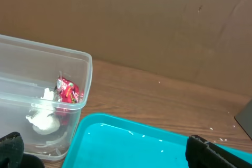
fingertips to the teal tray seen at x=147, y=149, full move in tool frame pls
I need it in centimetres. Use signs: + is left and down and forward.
(-7.8, 18.0, 15.7)
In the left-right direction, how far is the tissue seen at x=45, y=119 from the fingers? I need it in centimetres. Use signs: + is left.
9.2
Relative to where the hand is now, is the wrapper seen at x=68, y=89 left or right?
left
